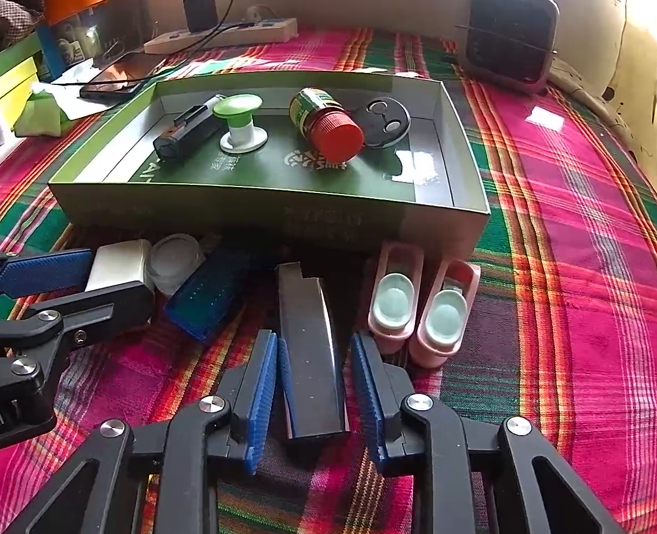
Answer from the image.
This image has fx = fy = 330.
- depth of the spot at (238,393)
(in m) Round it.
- Maybe 0.08 m.
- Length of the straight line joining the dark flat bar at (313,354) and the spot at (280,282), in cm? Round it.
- It comes to 3 cm.
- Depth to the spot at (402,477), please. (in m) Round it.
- About 0.10 m.
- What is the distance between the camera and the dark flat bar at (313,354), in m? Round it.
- 0.12 m from the camera.
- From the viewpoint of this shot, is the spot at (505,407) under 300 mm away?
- Yes
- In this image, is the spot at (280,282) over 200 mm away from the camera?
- No
